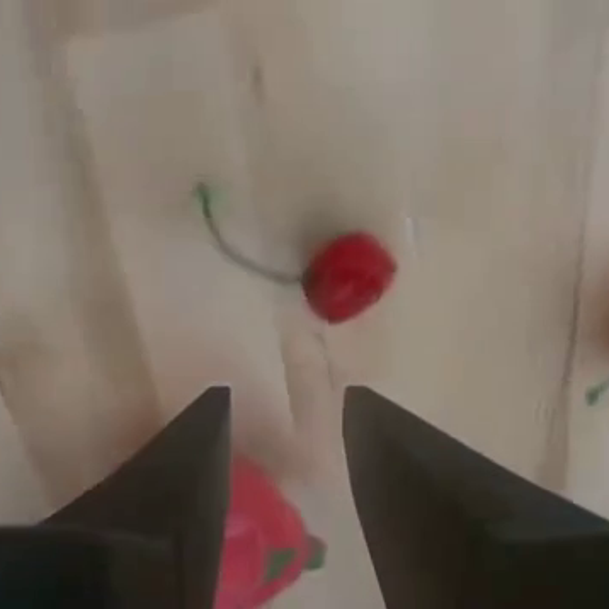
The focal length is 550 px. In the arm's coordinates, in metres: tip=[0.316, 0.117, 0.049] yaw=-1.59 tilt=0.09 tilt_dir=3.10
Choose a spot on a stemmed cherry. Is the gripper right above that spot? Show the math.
Stemmed cherry: at (349, 276)
Where the gripper would land: (279, 283)
Gap right in the picture ≈ 0.018 m
Gap up in the picture ≈ 0.009 m
Picture right, in the arm's axes = (cos(yaw), sin(yaw)) = (cos(-1.59), sin(-1.59)) = (-0.019, -1.000)
Picture up, in the arm's axes = (-sin(yaw), cos(yaw)) = (1.000, -0.019)
Move = gap right * picture right + gap up * picture up = 0.018 * (-0.019, -1.000) + 0.009 * (1.000, -0.019) = (0.009, -0.018) m
Goal = tip + move = (0.316, 0.117) + (0.009, -0.018) = (0.325, 0.099) m
Length of the move = sqrt(0.009^2 + (-0.018)^2) = 0.02012 m
Lined up (within 0.02 m)? 0.02012 >= 0.02, so no
